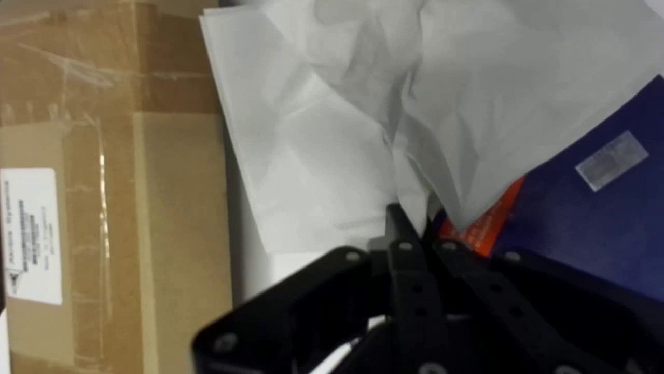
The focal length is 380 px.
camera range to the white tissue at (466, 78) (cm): 15.2
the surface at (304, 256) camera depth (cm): 22.9
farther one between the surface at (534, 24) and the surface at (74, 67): surface at (74, 67)
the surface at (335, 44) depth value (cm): 15.4
